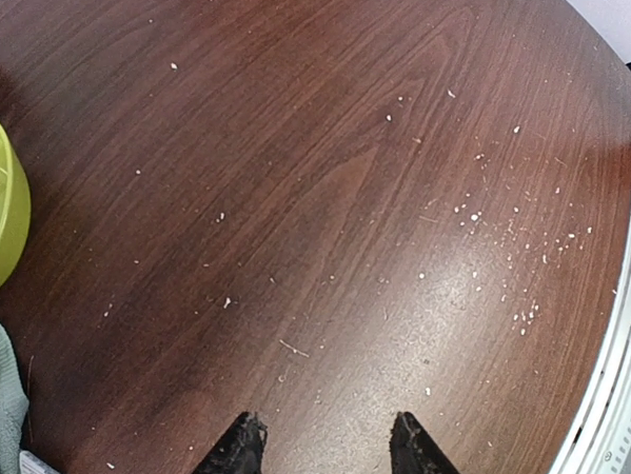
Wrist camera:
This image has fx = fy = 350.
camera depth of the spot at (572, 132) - 28 cm.
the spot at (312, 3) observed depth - 25 cm.
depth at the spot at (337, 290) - 20 cm.
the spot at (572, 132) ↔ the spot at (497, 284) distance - 20 cm.
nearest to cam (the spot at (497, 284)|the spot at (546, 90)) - The spot at (497, 284).
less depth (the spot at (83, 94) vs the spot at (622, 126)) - The spot at (83, 94).
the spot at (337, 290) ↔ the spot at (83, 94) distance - 21 cm.
